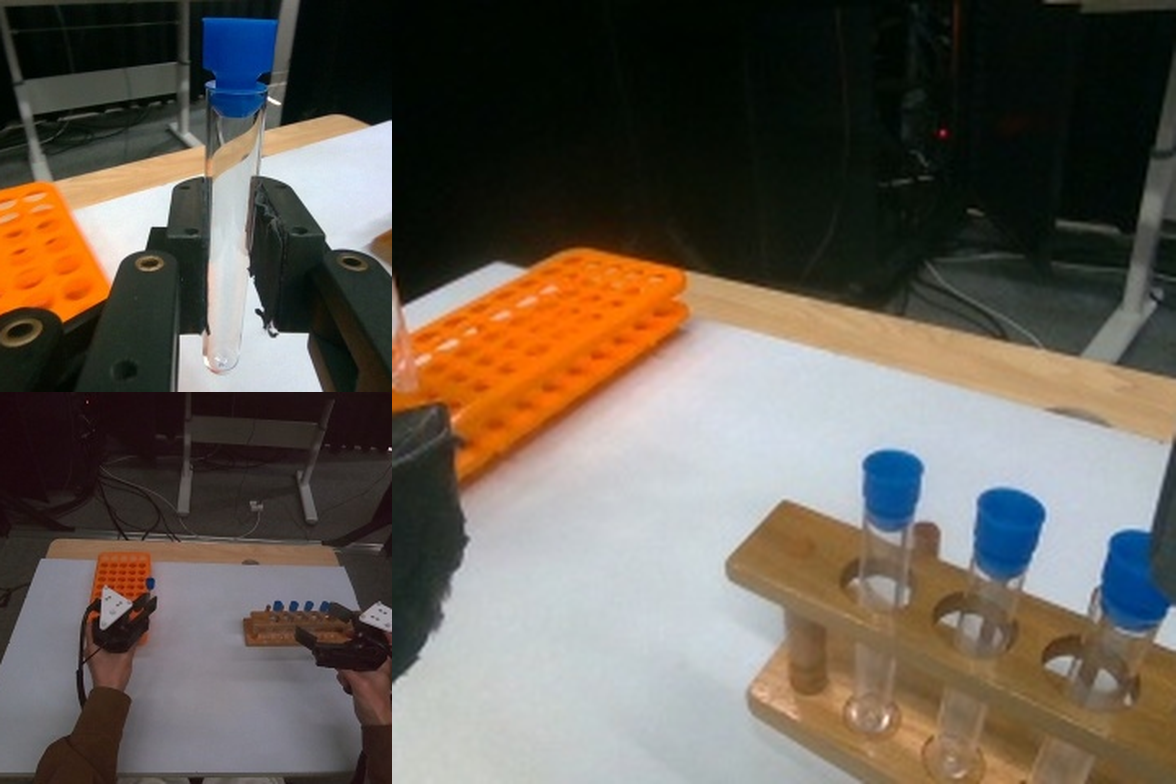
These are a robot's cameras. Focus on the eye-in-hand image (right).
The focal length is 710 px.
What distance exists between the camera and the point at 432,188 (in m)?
1.25

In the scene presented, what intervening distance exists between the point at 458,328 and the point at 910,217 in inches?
63.33

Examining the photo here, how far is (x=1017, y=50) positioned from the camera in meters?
1.68

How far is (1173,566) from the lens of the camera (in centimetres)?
8.9

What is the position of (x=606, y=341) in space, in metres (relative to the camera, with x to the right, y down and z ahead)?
(-0.124, -0.035, 0.486)

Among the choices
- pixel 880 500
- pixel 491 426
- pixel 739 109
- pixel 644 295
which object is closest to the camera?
pixel 880 500

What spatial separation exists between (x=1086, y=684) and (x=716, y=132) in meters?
1.57

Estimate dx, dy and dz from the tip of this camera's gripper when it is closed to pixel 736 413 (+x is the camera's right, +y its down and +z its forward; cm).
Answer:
(-3.0, 0.7, 32.9)

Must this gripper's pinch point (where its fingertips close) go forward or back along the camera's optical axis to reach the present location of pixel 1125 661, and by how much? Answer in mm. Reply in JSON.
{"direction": "forward", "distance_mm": 62}

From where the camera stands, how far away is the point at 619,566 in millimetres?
343

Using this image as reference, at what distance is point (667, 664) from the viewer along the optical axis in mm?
294

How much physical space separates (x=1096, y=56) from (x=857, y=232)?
2.563 feet

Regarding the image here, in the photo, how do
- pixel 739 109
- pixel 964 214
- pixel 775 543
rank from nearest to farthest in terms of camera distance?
pixel 775 543 < pixel 739 109 < pixel 964 214

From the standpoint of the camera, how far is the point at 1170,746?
0.557ft

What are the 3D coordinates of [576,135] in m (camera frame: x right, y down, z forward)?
(-0.468, -0.577, 1.561)

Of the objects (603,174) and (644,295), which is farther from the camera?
(603,174)

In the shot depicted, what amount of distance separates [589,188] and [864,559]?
1.59 meters

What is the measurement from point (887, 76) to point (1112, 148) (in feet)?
2.08

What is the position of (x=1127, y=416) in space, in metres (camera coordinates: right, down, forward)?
(0.206, 0.015, 0.443)

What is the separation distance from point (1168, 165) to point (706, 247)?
1.01 metres

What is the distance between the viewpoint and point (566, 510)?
1.242 feet

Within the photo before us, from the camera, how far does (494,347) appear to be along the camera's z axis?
444mm

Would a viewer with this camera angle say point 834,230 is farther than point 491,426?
Yes

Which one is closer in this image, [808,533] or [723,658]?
[808,533]

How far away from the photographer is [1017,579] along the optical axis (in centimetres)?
18.7

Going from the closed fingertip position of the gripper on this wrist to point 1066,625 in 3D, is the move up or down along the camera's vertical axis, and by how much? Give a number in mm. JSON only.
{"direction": "down", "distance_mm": 57}

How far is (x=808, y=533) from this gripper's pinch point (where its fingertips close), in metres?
0.13
